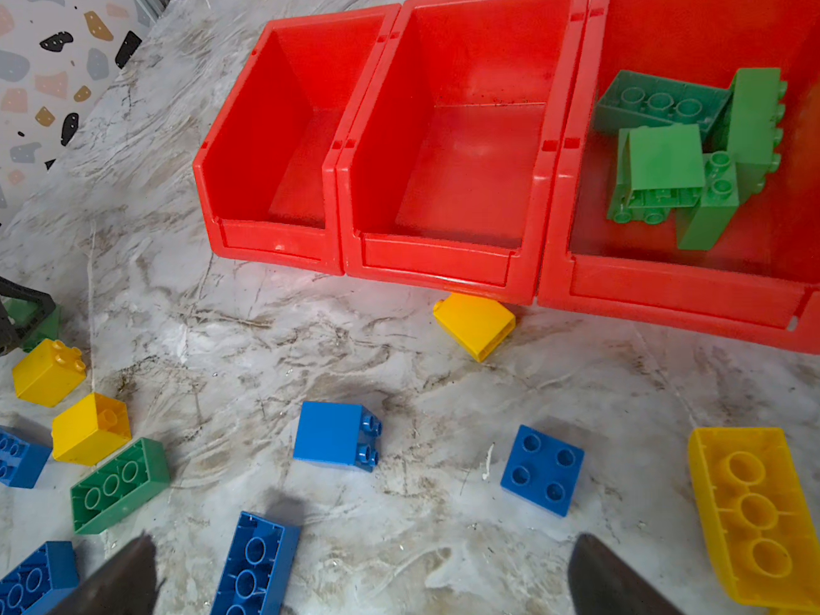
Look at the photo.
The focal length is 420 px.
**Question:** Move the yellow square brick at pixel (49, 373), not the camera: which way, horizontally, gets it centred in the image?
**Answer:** Right.

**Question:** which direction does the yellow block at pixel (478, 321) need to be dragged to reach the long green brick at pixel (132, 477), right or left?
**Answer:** Left.

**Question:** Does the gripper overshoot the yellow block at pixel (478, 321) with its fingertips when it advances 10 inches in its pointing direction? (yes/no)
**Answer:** Yes.

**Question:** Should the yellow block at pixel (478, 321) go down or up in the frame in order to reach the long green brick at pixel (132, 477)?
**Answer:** Down.

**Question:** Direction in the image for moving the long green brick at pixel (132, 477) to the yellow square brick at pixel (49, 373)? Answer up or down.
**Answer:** Up.

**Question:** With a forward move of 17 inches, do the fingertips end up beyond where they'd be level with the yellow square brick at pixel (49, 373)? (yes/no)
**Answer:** Yes.

